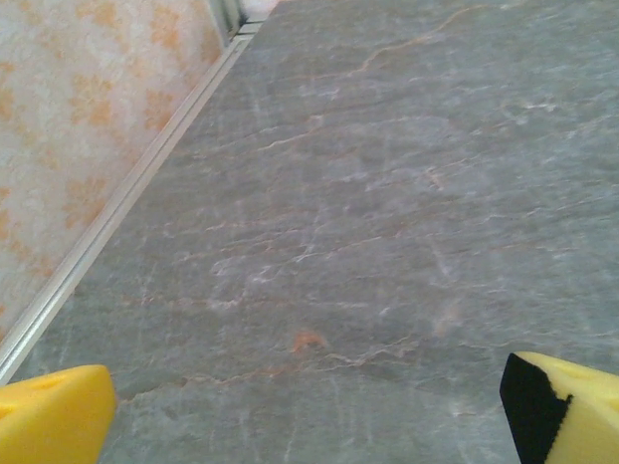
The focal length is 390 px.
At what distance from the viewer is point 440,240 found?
23.7 centimetres

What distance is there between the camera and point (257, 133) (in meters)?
0.338

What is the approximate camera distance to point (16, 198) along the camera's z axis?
1.019 ft

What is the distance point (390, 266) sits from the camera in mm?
233

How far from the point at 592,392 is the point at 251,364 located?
0.169m

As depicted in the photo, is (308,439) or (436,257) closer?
(308,439)

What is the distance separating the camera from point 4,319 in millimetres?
312

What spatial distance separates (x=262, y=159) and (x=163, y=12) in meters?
0.263

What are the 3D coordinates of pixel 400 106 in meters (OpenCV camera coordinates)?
(0.075, -0.104, 0.324)

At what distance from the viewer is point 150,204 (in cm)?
30.7

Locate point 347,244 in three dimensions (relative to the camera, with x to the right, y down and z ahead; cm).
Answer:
(2.4, 0.8, 24.8)

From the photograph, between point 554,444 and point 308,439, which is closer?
point 554,444

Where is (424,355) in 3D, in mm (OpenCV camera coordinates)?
(58, 62, 198)

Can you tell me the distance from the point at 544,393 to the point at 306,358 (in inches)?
5.60

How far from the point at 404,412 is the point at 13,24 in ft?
1.257

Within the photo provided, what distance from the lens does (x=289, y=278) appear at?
0.241 m

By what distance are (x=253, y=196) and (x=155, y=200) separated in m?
0.083

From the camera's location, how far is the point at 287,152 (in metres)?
0.314

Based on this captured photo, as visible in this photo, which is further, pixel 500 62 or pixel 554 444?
pixel 500 62

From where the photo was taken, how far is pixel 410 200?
0.856 ft

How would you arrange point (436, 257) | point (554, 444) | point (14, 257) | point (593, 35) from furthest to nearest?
point (593, 35) > point (14, 257) > point (436, 257) > point (554, 444)

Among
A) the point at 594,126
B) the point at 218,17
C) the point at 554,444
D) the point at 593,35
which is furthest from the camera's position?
the point at 218,17

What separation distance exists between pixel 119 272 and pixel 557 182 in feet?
0.970
